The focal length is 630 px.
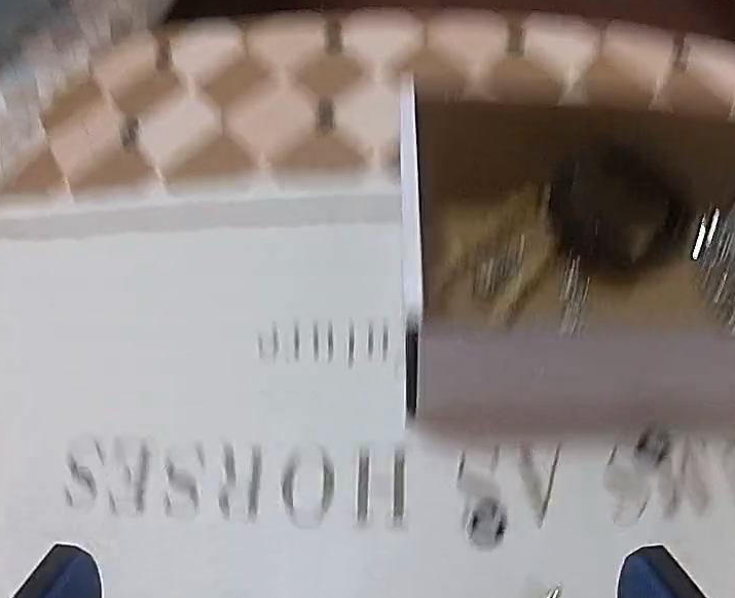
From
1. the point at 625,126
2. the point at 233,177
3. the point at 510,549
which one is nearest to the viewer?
the point at 510,549

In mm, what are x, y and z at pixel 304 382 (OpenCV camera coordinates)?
(-26, 34, 257)

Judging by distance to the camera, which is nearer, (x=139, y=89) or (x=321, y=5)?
(x=139, y=89)

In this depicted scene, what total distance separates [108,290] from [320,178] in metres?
0.12

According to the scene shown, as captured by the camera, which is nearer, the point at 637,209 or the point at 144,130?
the point at 637,209

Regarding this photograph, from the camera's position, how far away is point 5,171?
0.35m

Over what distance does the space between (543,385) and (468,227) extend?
105mm

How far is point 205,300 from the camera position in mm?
284

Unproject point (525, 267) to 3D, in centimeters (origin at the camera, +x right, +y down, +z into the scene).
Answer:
(7.1, -1.5, 27.8)

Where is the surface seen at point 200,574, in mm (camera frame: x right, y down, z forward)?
(-62, 101, 212)

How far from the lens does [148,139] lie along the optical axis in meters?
0.36

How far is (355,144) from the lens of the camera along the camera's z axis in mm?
339

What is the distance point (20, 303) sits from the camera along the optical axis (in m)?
0.29

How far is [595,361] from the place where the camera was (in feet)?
0.65

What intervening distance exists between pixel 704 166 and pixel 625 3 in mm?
1265

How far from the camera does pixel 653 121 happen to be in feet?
0.84

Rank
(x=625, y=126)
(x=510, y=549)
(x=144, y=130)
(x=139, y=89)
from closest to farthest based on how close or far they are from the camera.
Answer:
(x=510, y=549)
(x=625, y=126)
(x=144, y=130)
(x=139, y=89)

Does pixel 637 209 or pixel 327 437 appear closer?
pixel 327 437

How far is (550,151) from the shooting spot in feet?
0.90

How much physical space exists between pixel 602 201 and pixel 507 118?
0.231 feet

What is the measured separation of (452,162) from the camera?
11.18 inches

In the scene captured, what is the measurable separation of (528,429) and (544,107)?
13.5cm

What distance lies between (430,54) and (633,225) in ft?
0.58
